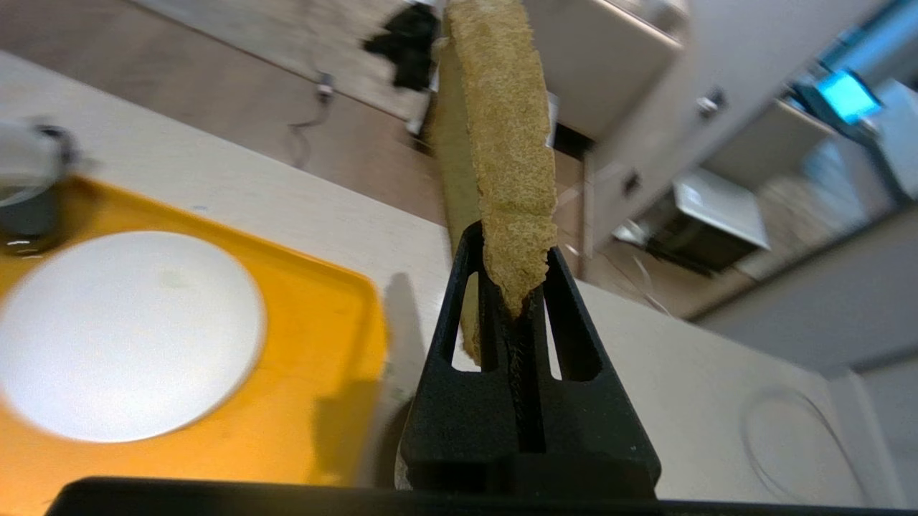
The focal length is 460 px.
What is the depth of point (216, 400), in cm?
42.9
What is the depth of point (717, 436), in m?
0.644
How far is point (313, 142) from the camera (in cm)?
172.8
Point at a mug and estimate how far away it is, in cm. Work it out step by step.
Location: (36, 145)
Endpoints: (37, 125), (37, 252)
Apparent span = 252 - 125 = 127 px
Real span: about 11.5 cm
Distance from the camera = focal length * real span / apparent span = 460 * 11.5 / 127 = 41.7 cm
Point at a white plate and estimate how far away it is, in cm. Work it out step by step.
Location: (132, 319)
Endpoints: (133, 232), (133, 440)
Apparent span = 440 - 232 = 208 px
Real span: about 19.9 cm
Distance from the camera = focal length * real span / apparent span = 460 * 19.9 / 208 = 44.0 cm
